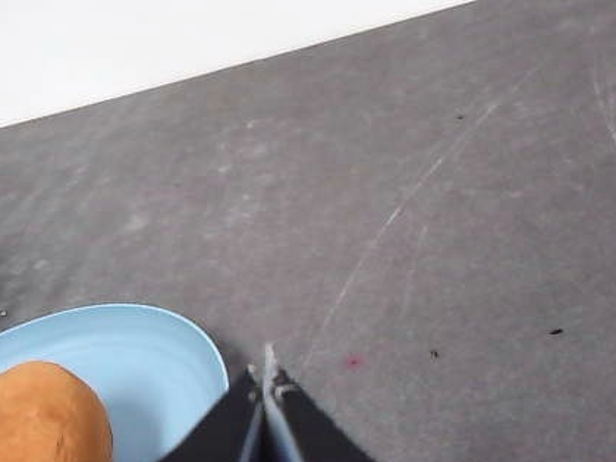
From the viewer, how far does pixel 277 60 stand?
2.407 ft

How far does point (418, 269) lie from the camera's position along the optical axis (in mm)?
355

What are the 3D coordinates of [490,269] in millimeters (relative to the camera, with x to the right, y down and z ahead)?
(92, 19, 341)

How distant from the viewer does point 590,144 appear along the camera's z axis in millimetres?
418

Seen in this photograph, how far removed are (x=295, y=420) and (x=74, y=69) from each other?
0.757 meters

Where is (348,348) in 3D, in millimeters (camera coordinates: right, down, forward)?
(19, 56, 316)

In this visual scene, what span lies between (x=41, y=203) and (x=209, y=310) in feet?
0.875

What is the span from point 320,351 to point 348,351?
14 millimetres

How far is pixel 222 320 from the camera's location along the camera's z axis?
0.360m

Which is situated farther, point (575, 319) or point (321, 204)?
point (321, 204)

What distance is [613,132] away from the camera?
42.3cm

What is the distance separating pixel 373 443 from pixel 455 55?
431 millimetres

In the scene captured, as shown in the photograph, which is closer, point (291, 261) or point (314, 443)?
point (314, 443)

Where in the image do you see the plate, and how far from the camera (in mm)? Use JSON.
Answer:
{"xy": [153, 360], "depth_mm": 330}

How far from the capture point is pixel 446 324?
314 mm

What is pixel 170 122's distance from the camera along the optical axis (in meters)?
0.654

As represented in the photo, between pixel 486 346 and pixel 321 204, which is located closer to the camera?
pixel 486 346

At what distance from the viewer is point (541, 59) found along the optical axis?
0.547 metres
